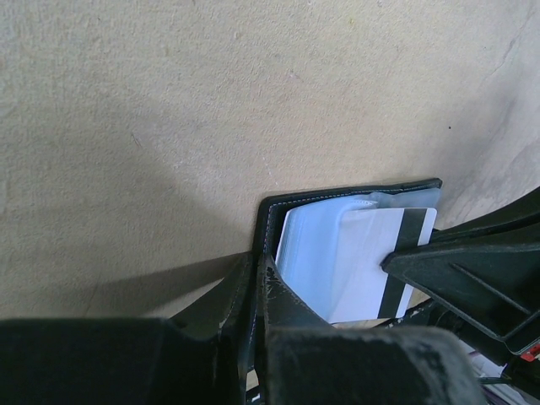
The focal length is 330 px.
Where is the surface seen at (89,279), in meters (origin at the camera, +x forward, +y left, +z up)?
(0.109, 0.062, -0.025)

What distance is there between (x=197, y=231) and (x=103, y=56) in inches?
2.62

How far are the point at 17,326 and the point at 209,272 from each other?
0.109 meters

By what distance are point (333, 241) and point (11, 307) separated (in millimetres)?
135

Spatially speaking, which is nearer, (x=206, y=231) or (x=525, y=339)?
(x=206, y=231)

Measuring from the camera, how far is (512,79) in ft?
0.793

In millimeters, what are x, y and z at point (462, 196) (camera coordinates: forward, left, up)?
(280, -162, 8)

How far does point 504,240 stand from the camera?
0.172 m

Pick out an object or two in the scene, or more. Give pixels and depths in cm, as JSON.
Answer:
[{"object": "credit card", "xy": [363, 245], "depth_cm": 18.5}]

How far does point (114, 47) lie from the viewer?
0.280 ft

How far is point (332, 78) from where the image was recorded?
0.135m

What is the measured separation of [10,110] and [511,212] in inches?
9.03

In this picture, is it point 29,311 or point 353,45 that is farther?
point 353,45

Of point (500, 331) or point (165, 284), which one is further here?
point (500, 331)

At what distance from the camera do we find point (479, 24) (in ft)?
0.605

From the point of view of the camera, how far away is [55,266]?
0.329ft

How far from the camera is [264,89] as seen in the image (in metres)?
0.118

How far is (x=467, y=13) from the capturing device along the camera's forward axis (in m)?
0.173
